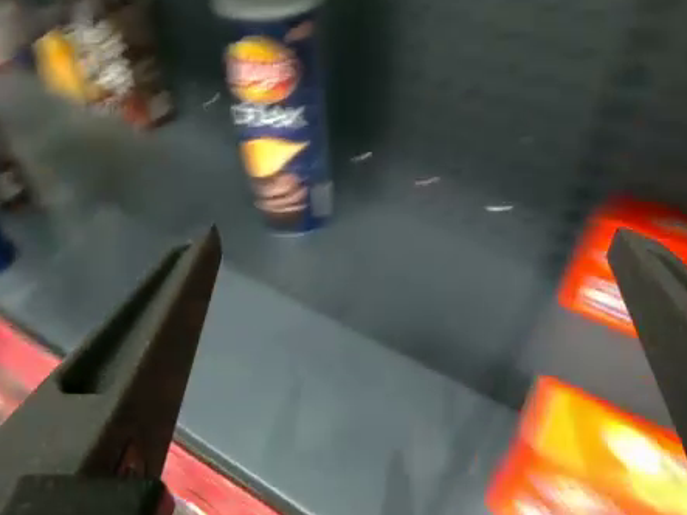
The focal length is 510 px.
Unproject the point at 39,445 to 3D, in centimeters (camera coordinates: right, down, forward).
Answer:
(-4.0, 2.5, 6.9)

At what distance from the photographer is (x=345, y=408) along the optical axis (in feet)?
1.146

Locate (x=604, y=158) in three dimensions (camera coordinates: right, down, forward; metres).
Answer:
(0.203, -0.077, 0.379)

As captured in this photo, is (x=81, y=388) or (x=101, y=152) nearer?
(x=81, y=388)

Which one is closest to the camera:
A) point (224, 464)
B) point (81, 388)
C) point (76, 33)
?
point (81, 388)

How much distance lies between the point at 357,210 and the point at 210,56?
0.763 ft

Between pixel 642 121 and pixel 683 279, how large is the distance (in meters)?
0.308

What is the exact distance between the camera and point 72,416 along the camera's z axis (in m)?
0.074

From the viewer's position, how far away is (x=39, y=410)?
7.5 centimetres

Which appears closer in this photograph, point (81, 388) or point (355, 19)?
point (81, 388)

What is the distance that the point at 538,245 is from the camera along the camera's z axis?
0.439 m

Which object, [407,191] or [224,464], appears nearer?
[224,464]

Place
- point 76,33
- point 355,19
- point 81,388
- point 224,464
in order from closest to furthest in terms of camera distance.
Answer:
point 81,388 < point 224,464 < point 355,19 < point 76,33

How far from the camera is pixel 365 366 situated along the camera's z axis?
0.373 meters

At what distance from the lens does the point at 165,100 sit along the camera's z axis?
1.991 ft

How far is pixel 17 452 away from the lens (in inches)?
2.70

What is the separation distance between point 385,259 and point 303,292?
8.0 centimetres

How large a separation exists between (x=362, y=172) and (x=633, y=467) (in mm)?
369

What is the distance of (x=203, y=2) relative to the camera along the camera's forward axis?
1.666ft

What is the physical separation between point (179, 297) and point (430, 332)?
0.313 meters

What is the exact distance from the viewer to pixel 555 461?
0.229m

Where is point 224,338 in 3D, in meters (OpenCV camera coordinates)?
(-0.089, 0.061, 0.389)
